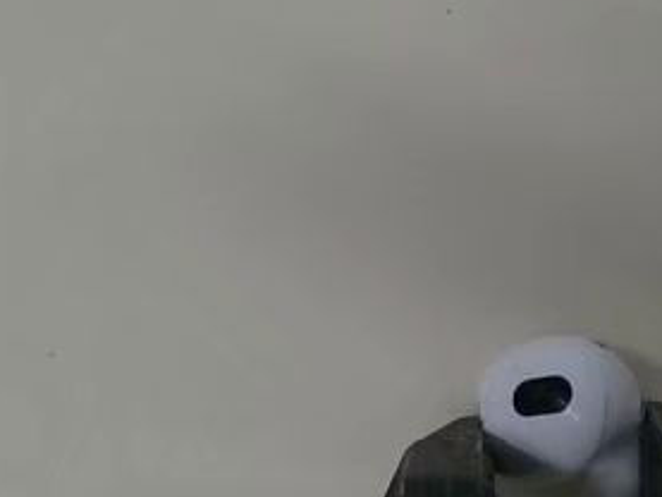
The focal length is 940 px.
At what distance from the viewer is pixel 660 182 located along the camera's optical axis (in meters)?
0.101

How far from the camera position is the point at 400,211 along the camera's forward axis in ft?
0.351

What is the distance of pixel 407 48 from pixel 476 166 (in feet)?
0.052

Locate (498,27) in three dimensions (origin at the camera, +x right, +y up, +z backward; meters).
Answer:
(0.019, 0.025, -0.108)

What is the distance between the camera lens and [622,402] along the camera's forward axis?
0.300ft

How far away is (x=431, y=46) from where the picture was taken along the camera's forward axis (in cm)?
10.9

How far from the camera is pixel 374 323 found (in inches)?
4.15

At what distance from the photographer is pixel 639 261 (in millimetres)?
100

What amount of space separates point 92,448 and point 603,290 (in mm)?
61

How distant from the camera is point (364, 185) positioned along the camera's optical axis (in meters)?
0.108

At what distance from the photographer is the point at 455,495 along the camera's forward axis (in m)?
0.075

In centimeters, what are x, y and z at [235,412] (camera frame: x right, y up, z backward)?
(-1.1, -1.9, -10.8)

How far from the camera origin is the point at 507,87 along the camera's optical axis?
107 mm

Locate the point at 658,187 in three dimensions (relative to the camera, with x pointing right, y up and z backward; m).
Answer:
(0.037, 0.007, -0.101)

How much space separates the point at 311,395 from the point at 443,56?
0.042 m
